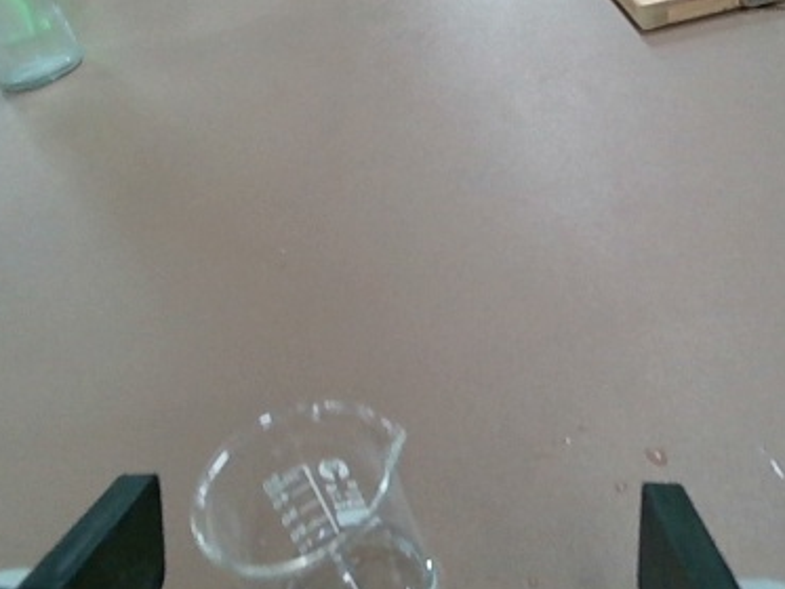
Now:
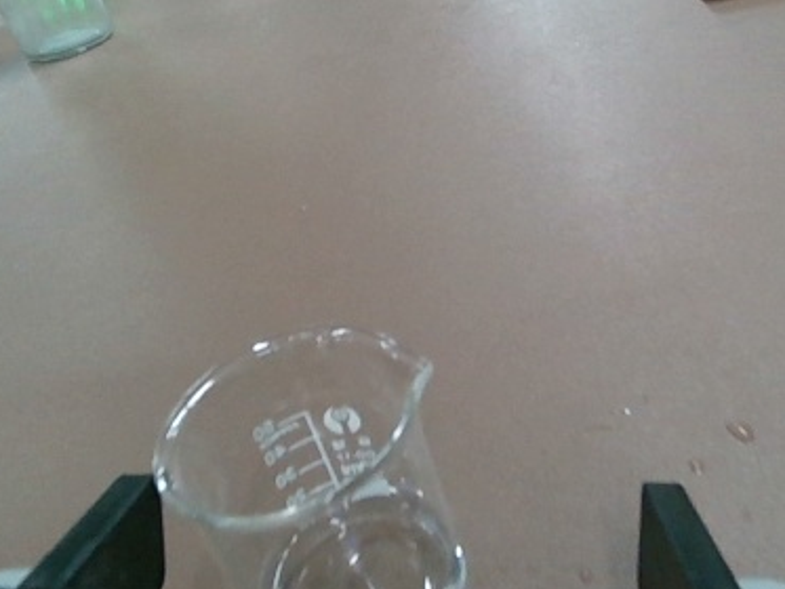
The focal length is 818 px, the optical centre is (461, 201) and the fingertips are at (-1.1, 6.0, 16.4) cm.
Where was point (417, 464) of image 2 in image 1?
[395, 502]
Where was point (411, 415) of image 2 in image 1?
[391, 472]
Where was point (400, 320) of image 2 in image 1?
[376, 362]
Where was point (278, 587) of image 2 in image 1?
out of view
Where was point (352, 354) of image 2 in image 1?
[340, 422]
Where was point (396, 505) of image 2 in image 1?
[380, 532]
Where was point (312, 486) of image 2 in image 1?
[310, 521]
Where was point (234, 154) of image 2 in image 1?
[214, 195]
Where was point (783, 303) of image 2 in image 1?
[697, 340]
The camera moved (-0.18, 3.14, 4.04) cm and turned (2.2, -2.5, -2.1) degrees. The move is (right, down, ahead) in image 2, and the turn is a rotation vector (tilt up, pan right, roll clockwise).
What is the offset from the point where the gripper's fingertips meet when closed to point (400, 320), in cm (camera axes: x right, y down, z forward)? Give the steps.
Same point in image 1: (376, 362)
Lens distortion: small
Corrected for the turn = (376, 362) rotated by (-2.2, 2.5, 2.1) degrees = (405, 392)
Parallax in y = 392 − 320 = 72 px
Pixels from centre = 392 − 201 = 191 px
Depth = (focal length × move down − pixels from centre × move ahead) ÷ parallax = (818 × 3.14 − 191 × 4.04) ÷ 72 = (2568.52 − 771.64) ÷ 72 = 1796.88 ÷ 72 = 25.0 cm
Right of the camera = (x − centre x) × depth ÷ focal length = (400 − 461) × 25.0 ÷ 818 = -1.9 cm
Down from the camera = (y − centre y) × depth ÷ focal length = (320 − 201) × 25.0 ÷ 818 = 3.6 cm
Offset = (right, down, depth) − fingertips = (-1.9, 3.6, 25.0) − (-1.1, 6.0, 16.4) = (-0.8, -2.4, 8.6) cm
Would closing now pinch that exact spot? no
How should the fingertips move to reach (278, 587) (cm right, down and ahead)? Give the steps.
Same point in image 1: out of view, so can't triangulate
Estimated depth ≈ 17.4 cm
Right of the camera = (x − centre x) × depth ÷ focal length = (278 − 461) × 17.4 ÷ 818 = -3.9 cm
Down from the camera = (y − centre y) × depth ÷ focal length = (587 − 201) × 17.4 ÷ 818 = 8.2 cm
Offset = (right, down, depth) − fingertips = (-3.9, 8.2, 17.4) − (-1.1, 6.0, 16.4) = (-2.8, 2.2, 1.0) cm
Would closing now pinch that exact spot? no
